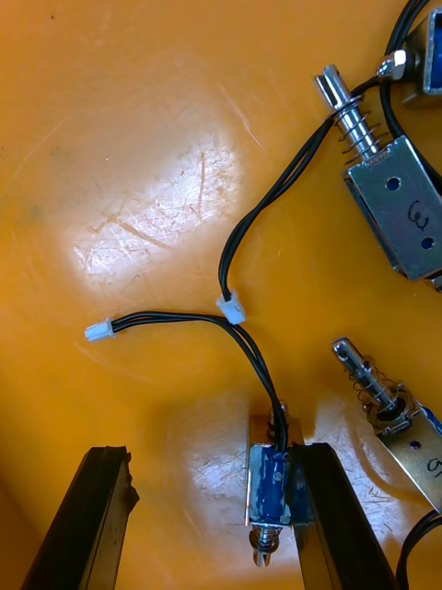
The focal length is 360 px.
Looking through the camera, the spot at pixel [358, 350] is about 10.3 centimeters away.
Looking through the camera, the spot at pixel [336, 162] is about 9.2 centimeters away.
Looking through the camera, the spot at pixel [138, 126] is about 9.8 centimeters away.
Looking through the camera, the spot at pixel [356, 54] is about 8.5 centimeters away.
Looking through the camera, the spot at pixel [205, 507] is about 12.5 centimeters away.
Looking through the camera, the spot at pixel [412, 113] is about 8.7 centimeters away.
